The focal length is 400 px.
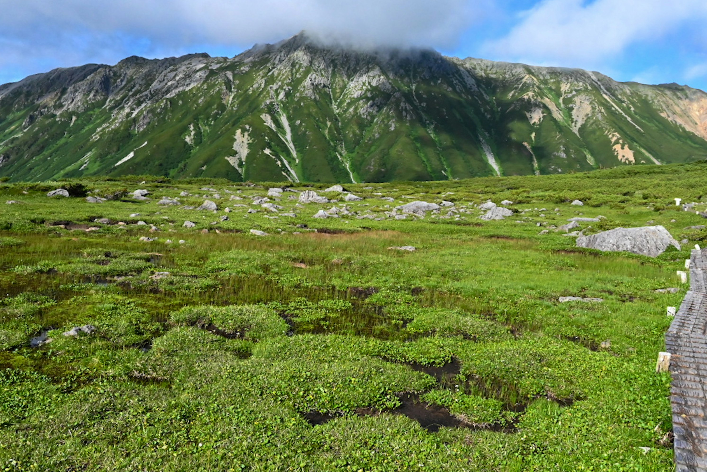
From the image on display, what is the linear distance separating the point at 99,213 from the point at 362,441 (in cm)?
6218

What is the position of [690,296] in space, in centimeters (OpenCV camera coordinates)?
(2231, 400, 2508)

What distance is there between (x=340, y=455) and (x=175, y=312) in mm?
15429

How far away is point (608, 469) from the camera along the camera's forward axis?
10.5 meters

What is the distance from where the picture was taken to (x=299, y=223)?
210 ft

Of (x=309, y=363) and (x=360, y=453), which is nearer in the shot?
(x=360, y=453)

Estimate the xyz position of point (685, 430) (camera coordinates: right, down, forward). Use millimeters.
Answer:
(10287, 6007, 11692)

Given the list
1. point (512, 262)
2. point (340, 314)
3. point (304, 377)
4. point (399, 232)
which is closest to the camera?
point (304, 377)

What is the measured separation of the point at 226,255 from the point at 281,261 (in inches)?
216

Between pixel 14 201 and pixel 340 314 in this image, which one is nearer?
pixel 340 314

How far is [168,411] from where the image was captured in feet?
43.5

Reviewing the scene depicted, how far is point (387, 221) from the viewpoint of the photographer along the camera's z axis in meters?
68.6

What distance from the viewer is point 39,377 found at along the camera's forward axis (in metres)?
15.1

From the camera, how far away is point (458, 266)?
121ft

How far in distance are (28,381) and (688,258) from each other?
47.8m

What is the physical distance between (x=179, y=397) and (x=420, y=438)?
851 cm

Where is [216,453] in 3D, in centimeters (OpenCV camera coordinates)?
(-377, 603, 1111)

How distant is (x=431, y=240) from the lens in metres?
51.5

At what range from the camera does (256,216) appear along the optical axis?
68.8 metres

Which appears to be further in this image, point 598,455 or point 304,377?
point 304,377

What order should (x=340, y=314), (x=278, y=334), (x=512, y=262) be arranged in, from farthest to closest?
(x=512, y=262) > (x=340, y=314) > (x=278, y=334)

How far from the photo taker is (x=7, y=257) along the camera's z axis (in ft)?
109

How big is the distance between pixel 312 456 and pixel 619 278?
30.7 metres
